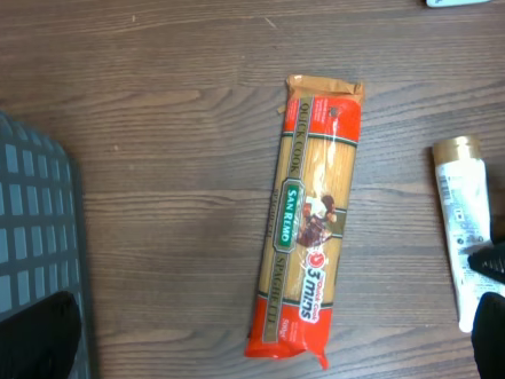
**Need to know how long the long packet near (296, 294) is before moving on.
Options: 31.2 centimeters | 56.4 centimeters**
31.2 centimeters

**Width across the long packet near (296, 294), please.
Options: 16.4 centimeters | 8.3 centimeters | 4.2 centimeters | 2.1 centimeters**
8.3 centimeters

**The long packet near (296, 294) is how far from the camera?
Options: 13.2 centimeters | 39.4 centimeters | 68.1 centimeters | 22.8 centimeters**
39.4 centimeters

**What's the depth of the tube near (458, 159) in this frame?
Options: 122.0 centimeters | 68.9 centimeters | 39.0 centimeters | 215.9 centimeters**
39.0 centimeters

